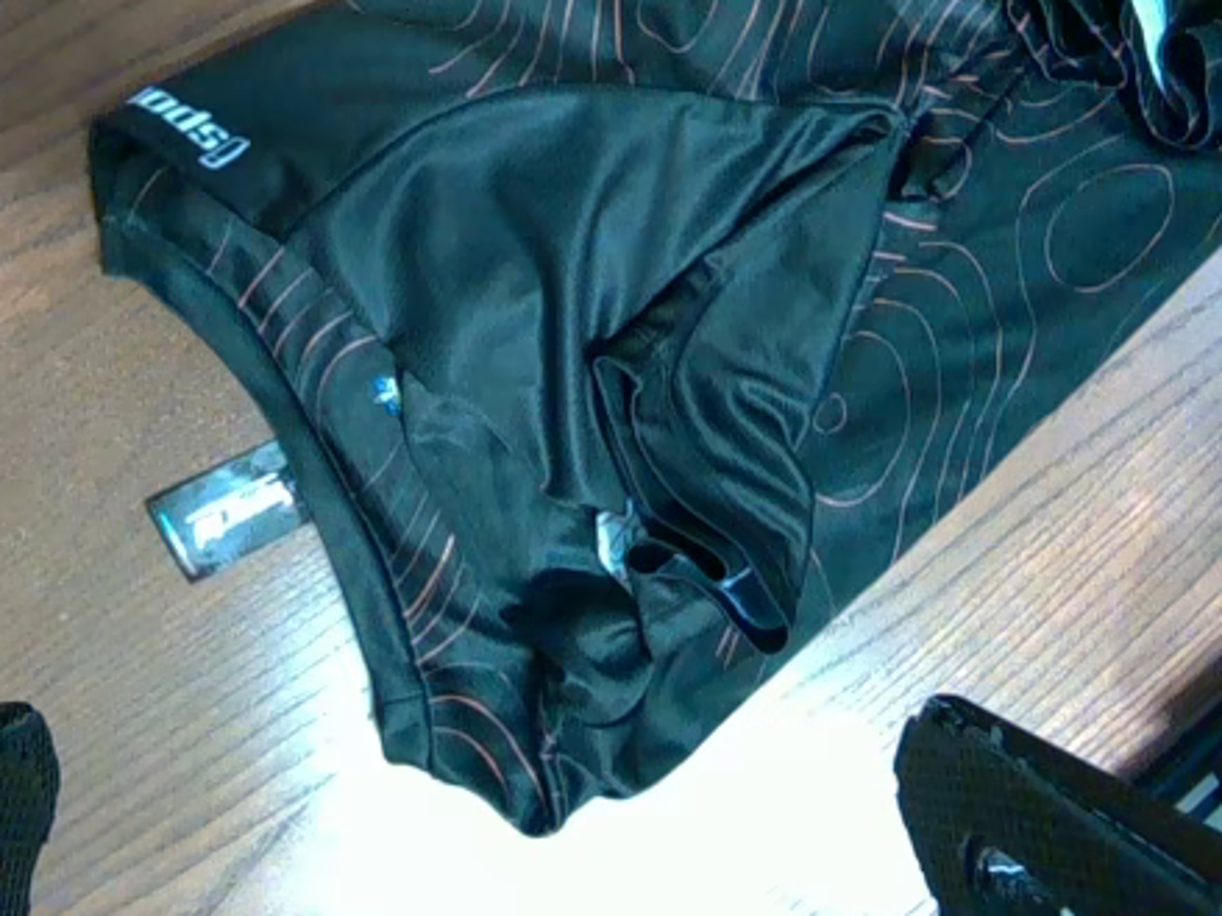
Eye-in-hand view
In a 1x2 grid whose cells are indexed by increasing x, which cell contains the small grey tag at (224, 516), column 1 or column 0?

column 0

Should the camera swing right or left to bring the small grey tag at (224, 516) toward the centre of the view?

left

